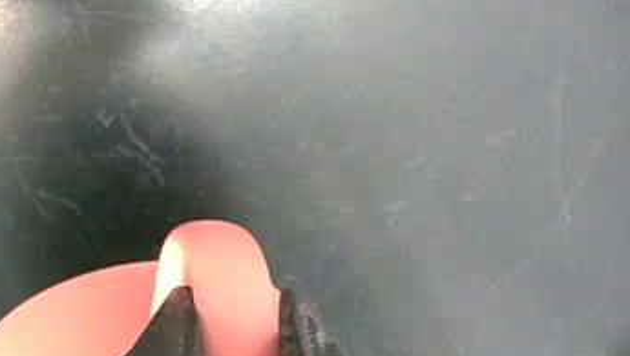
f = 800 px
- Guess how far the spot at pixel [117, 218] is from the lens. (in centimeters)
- around 20.8 cm
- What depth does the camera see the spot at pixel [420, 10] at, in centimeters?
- around 20.0 cm
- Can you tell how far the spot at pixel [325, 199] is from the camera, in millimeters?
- around 229 mm
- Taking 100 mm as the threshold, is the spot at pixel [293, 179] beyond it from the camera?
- yes
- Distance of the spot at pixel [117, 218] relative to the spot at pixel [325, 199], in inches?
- around 2.3 in
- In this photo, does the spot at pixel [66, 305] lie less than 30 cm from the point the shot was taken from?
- yes
